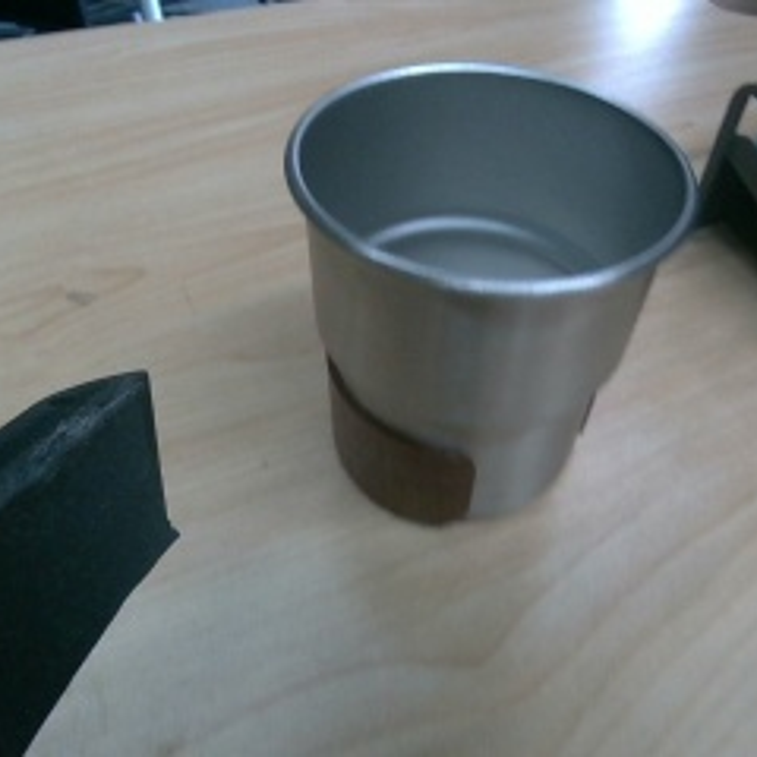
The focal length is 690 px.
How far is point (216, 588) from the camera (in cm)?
16.2
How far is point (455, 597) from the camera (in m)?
0.163
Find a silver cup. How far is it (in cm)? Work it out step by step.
Location: (493, 197)
Edges: (344, 459), (545, 76)
Apparent size = sqrt((545 - 344)^2 + (459 - 76)^2) = 433 px
Real size: about 10.2 cm
Depth = focal length * real size / apparent size = 690 * 10.2 / 433 = 16.3 cm
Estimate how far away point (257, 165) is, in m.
0.274
